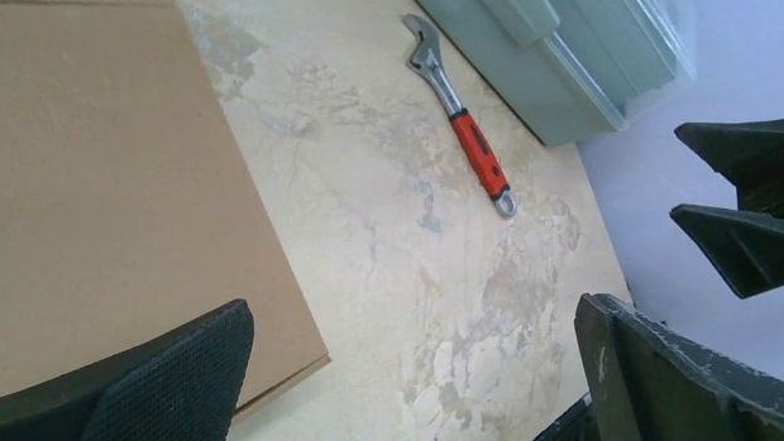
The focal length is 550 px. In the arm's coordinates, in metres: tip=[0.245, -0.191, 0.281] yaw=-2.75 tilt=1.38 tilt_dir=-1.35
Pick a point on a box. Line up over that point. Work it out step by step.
Box: at (91, 228)
Going straight down, the gripper lands at: (135, 404)
Gap right in the image ≈ -0.058 m
Gap up in the image ≈ 0.076 m
Image right, in the arm's axes = (cos(yaw), sin(yaw)) = (cos(-2.75), sin(-2.75)) = (-0.924, -0.382)
Image up, in the arm's axes = (-sin(yaw), cos(yaw)) = (0.382, -0.924)
Move = gap right · image right + gap up · image up = -0.058 · (-0.924, -0.382) + 0.076 · (0.382, -0.924) = (0.083, -0.048) m
Target = tip + move = (0.245, -0.191) + (0.083, -0.048) = (0.328, -0.239) m
Length of the move = √(0.083² + (-0.048)²) = 0.096 m
Already lined up (within 0.02 m)? 0.096 ≥ 0.02, so no
